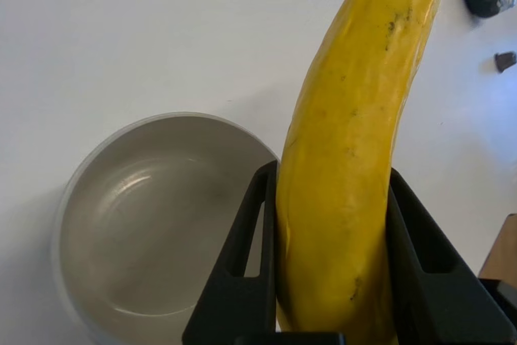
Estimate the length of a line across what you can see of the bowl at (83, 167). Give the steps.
Real span ~ 10.7 cm
Edge pixels: (94, 341), (198, 113)
Span in pixels = sqrt((198 - 94)**2 + (341 - 113)**2) = 251 px
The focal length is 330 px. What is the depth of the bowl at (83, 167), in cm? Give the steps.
Depth = focal length * real span / span in pixels = 330 * 10.7 / 251 = 14.1 cm
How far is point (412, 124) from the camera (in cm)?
37.3
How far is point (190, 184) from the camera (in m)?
0.205
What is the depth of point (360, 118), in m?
0.082
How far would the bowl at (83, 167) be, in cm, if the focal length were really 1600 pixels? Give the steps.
Depth = focal length * real span / span in pixels = 1600 * 10.7 / 251 = 68.2 cm
